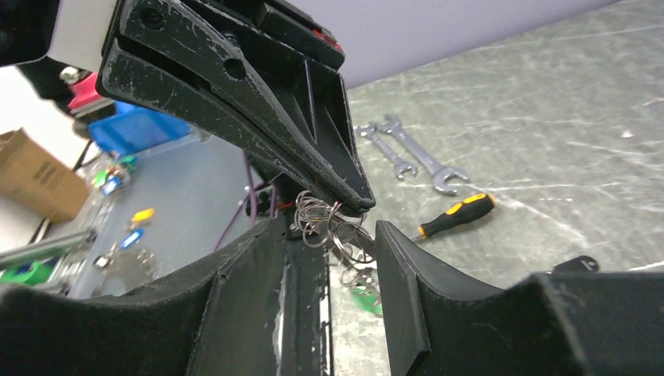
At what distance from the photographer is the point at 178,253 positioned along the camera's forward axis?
58.8 centimetres

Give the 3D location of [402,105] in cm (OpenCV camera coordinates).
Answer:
(12.3, -15.5, 65.1)

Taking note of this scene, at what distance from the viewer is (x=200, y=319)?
70 mm

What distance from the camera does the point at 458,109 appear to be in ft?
1.946

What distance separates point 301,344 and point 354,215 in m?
0.324

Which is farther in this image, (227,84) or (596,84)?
(596,84)

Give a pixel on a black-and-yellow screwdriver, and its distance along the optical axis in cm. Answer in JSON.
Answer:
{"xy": [456, 217], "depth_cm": 43.5}

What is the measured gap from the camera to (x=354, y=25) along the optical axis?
66.6 cm

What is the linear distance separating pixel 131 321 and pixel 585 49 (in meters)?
0.753

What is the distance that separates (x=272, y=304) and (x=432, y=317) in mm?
434

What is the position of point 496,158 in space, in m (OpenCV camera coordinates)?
(0.234, -0.041, 0.499)

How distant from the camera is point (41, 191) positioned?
2.174 metres

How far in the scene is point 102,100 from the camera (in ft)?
3.854

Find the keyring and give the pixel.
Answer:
(332,224)

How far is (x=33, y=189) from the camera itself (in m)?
2.134

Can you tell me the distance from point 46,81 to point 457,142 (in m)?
1.490

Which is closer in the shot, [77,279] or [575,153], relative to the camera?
[575,153]

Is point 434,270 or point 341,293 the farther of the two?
point 341,293

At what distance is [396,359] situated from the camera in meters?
0.100
